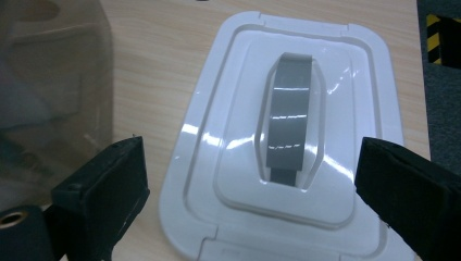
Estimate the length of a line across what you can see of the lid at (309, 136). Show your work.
True size ≈ 17.7 cm
Edges: (179, 135), (402, 137)
Size in the image = √((402 − 179)² + (137 − 135)²) = 223 px
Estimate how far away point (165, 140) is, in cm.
19.7
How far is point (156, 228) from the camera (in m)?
0.165
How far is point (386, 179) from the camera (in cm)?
7.7
